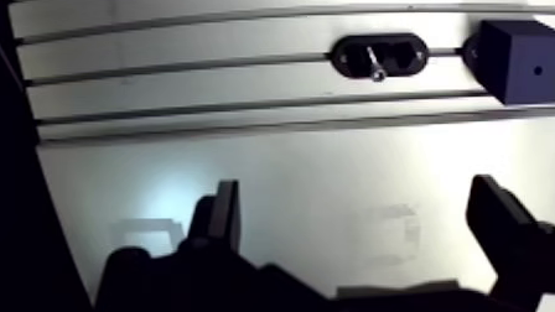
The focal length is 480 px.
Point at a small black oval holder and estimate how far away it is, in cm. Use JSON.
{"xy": [380, 58], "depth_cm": 47.1}
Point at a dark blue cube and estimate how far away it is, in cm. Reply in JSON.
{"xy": [524, 60], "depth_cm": 42.4}
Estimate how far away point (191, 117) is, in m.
0.520
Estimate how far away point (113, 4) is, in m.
0.461
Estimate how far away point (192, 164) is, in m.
0.531
